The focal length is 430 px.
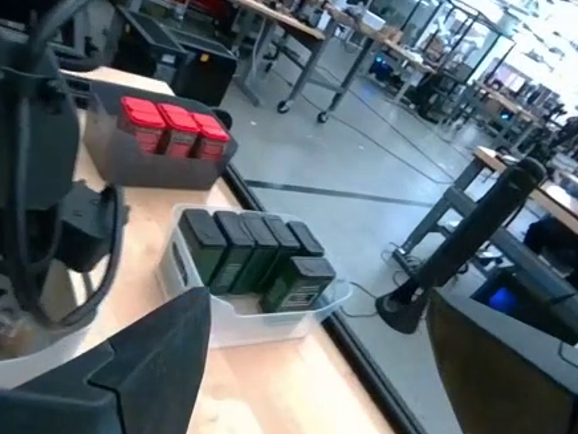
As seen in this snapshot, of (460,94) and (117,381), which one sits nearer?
(117,381)

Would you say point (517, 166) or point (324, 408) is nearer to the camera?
point (324, 408)

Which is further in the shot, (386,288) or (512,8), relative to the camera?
(512,8)

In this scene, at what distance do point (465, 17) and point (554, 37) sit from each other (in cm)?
90.3

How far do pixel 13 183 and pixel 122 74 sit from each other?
695mm

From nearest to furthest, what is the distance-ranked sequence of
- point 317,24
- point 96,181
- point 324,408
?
point 324,408 < point 96,181 < point 317,24

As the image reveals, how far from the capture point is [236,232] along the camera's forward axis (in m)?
0.459

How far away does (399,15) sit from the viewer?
479.1cm

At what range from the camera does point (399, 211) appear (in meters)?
3.391

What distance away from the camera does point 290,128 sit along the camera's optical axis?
3.665 meters

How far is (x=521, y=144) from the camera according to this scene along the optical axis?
469.8cm

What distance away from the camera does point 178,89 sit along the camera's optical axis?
2359mm

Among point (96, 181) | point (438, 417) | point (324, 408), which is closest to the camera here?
point (324, 408)

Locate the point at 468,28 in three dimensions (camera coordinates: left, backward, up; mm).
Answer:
(-1936, -4716, 2033)

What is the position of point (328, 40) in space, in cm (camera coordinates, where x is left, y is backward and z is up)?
(-30.6, -344.9, 140.0)

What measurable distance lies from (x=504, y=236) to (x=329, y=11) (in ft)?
7.065

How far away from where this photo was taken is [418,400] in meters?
1.843

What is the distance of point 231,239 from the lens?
44.6 centimetres

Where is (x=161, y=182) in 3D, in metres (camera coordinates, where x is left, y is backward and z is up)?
(0.181, -0.600, 0.048)

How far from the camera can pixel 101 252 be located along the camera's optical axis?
0.922ft

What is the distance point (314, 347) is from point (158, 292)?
0.196 m

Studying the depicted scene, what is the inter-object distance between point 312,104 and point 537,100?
2.419m

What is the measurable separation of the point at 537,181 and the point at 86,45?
192.1 centimetres
